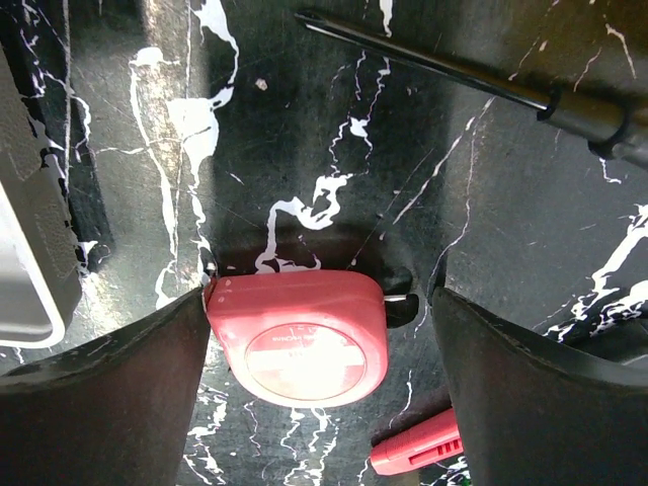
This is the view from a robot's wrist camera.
- By how much, and which way, is the red tape measure at pixel (299, 339) off to the side of the gripper?
- Left: 0.8 cm
- Can you confirm the black screwdriver shaft at pixel (456, 76) lies to the right of the end effector? True or false?
- True
- Ignoring left-right and up-down, how far ahead of the fingers along the approach axis is the black screwdriver shaft at pixel (456, 76)?
- 1.4 cm
